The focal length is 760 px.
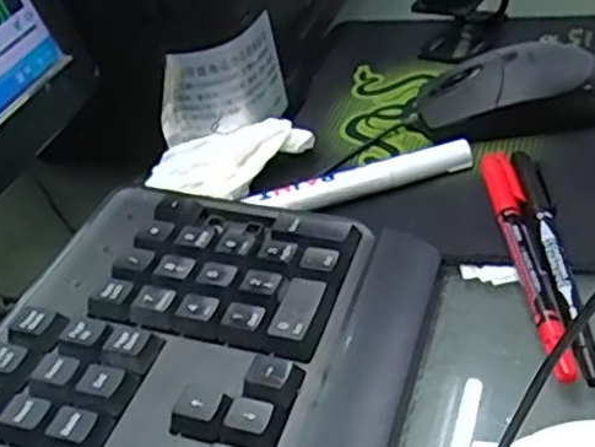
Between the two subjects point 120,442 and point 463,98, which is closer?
point 120,442

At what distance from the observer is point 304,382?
27.8 cm

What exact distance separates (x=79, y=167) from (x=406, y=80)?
0.21 metres

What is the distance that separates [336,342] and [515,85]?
7.33 inches

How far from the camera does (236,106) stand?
0.41 meters

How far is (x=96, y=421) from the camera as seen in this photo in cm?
26.7

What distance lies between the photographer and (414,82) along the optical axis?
18.81 inches

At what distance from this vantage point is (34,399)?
0.27m

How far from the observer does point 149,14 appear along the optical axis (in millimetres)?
376

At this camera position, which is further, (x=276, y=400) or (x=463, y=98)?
(x=463, y=98)

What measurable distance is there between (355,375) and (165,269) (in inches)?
3.62

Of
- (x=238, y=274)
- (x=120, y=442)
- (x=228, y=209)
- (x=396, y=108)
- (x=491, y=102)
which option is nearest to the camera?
(x=120, y=442)

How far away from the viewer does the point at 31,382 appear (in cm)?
28.0

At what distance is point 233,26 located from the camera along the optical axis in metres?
0.39

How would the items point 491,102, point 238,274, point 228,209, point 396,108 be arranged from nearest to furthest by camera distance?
point 238,274 → point 228,209 → point 491,102 → point 396,108

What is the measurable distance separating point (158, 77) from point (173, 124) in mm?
27

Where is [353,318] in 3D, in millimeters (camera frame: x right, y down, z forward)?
(22, 38, 302)

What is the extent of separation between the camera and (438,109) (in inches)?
16.20

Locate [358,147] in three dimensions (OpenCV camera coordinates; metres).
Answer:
(0.035, -0.043, 0.433)

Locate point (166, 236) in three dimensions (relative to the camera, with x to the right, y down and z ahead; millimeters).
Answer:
(-57, 6, 336)

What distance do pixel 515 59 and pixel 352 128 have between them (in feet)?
0.33

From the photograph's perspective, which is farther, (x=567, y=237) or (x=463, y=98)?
(x=463, y=98)

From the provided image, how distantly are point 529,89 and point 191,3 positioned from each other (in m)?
0.18
